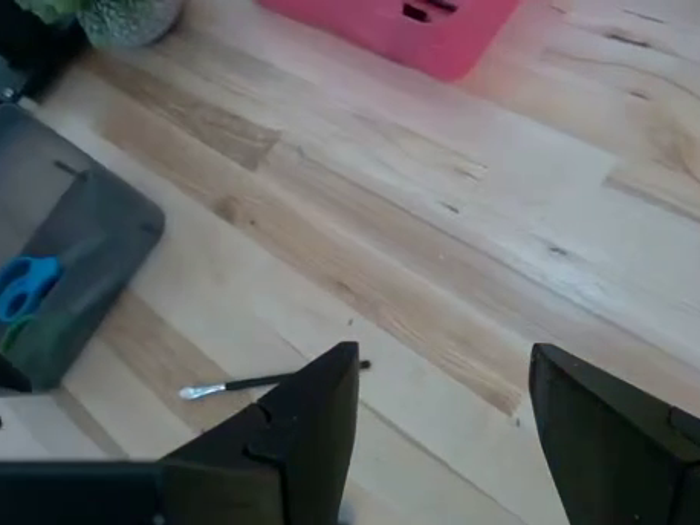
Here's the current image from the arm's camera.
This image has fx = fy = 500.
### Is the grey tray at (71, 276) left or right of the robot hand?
Left

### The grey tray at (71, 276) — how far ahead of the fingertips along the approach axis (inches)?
Approx. 11.1 inches

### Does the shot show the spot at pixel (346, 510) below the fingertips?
Yes

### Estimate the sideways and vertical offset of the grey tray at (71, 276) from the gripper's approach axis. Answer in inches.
Left: 11.0 inches / down: 3.3 inches

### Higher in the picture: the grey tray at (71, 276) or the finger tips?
The grey tray at (71, 276)

